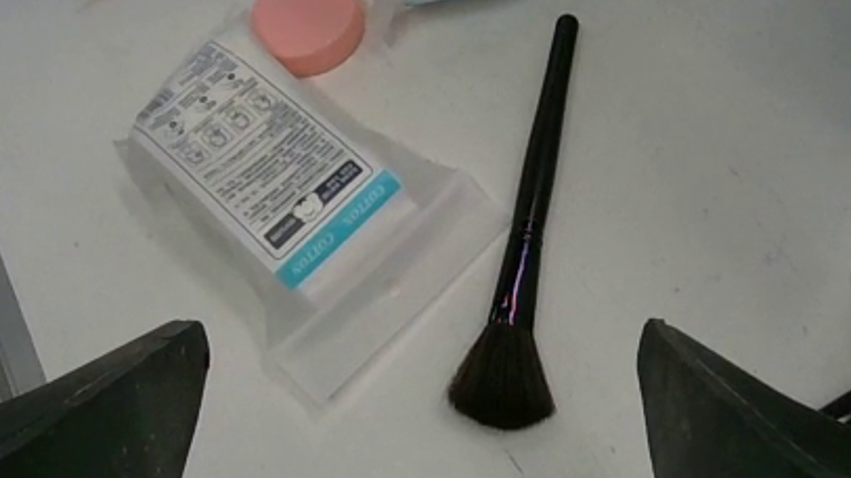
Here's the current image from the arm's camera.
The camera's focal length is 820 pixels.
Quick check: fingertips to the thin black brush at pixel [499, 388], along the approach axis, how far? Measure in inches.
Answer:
3 in
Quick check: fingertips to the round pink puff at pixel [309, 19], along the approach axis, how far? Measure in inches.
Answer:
10 in
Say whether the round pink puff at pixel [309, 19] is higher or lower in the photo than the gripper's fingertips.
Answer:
higher
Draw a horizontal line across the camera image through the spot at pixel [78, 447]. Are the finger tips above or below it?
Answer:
above
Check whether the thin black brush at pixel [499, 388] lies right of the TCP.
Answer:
yes
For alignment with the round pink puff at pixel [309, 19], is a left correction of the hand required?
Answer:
yes
